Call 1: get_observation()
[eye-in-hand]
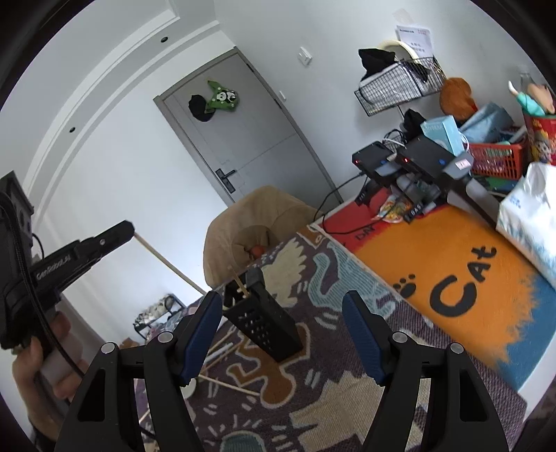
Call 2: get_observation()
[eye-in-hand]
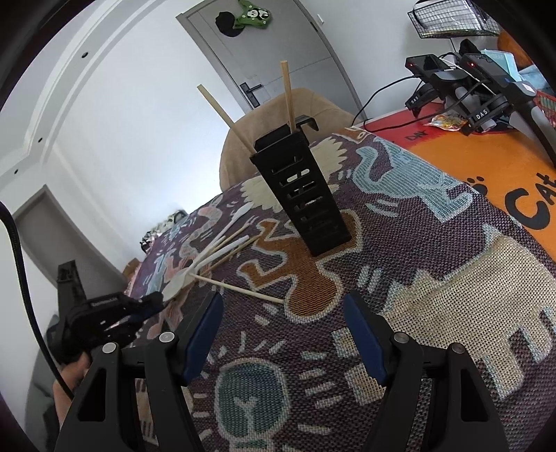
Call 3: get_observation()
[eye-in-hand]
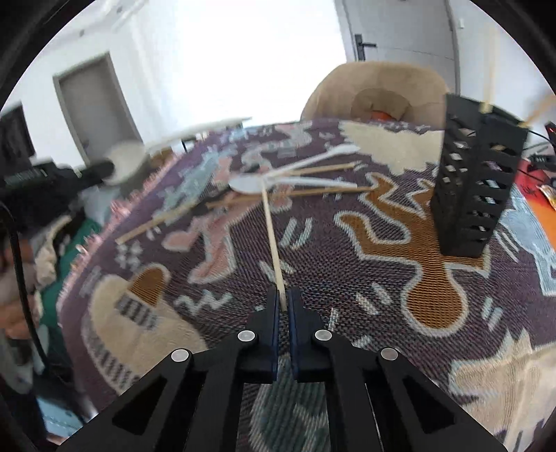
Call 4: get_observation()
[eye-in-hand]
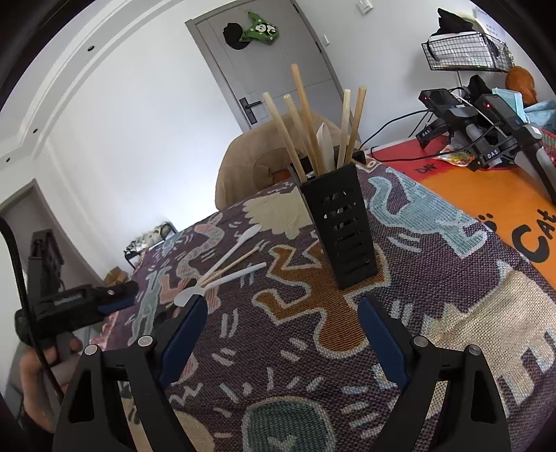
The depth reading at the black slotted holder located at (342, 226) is 17 centimetres.
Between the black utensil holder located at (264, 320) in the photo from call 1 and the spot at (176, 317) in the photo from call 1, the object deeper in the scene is the spot at (176, 317) in the photo from call 1.
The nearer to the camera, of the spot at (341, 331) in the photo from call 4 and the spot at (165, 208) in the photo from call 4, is the spot at (341, 331) in the photo from call 4.
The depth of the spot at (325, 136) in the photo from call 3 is 36 centimetres.
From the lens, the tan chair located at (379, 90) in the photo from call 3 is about 50 centimetres away.
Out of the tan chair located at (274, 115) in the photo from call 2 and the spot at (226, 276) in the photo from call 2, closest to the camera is the spot at (226, 276) in the photo from call 2.
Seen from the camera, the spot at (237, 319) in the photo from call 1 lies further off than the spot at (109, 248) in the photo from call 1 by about 9 centimetres.
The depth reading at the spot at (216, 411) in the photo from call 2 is 14 centimetres.
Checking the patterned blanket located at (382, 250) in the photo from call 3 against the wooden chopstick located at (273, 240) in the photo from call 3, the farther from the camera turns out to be the wooden chopstick.
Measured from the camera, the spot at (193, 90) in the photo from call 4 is 127 centimetres away.
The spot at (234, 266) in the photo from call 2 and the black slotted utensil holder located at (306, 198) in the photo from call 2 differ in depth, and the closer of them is the black slotted utensil holder located at (306, 198) in the photo from call 2.
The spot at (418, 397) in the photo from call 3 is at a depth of 4 centimetres.
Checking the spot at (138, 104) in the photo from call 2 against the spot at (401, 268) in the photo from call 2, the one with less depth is the spot at (401, 268) in the photo from call 2.
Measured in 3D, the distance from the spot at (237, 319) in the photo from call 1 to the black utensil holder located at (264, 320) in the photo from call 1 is 3 centimetres.
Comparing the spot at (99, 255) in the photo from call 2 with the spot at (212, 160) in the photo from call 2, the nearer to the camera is the spot at (212, 160) in the photo from call 2.
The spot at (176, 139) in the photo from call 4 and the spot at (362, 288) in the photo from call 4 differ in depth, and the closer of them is the spot at (362, 288) in the photo from call 4.
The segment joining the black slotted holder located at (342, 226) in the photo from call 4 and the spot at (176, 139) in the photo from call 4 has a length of 179 centimetres.
